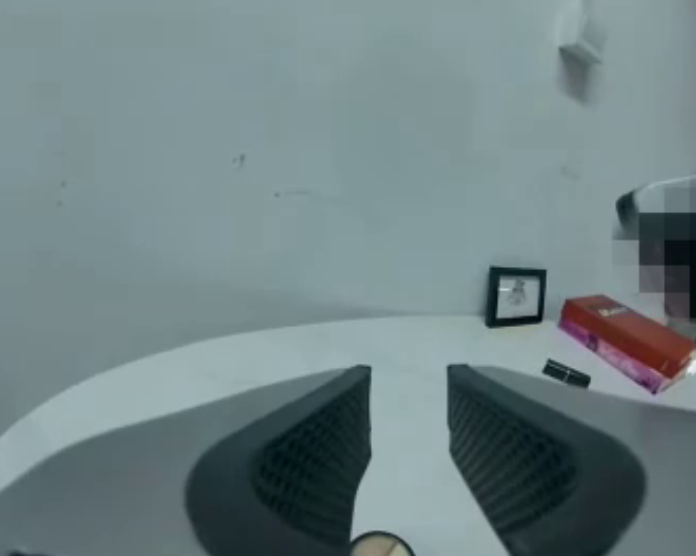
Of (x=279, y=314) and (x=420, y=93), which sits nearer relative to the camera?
(x=420, y=93)

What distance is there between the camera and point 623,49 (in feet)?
1.38

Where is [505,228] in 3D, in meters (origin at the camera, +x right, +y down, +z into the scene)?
(0.286, -0.085, 0.531)

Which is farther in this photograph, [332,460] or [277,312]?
[277,312]

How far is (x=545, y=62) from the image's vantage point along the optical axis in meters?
0.41

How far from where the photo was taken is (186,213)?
41.0 centimetres

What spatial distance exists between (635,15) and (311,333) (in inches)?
38.08

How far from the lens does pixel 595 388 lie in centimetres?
40.5

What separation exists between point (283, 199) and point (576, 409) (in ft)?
1.37

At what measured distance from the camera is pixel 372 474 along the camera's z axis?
0.27 m

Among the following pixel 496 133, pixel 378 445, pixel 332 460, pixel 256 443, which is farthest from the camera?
pixel 496 133

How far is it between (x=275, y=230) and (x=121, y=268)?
22.8cm

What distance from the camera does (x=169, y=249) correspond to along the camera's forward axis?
42.4 centimetres

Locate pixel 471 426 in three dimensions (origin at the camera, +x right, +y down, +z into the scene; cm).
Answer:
(3.7, 4.8, 9.3)

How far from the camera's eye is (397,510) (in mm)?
243

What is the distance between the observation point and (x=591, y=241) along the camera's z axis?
60.4 centimetres

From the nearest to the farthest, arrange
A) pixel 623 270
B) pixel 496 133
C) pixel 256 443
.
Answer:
pixel 256 443 < pixel 496 133 < pixel 623 270

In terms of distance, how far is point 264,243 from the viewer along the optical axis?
0.45 m

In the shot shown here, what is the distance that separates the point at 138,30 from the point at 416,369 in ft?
1.87

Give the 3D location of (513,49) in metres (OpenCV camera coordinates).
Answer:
(0.267, -0.374, 0.392)

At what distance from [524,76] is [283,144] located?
417 millimetres

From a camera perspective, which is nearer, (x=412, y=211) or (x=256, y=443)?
(x=256, y=443)

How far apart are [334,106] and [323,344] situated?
325 millimetres
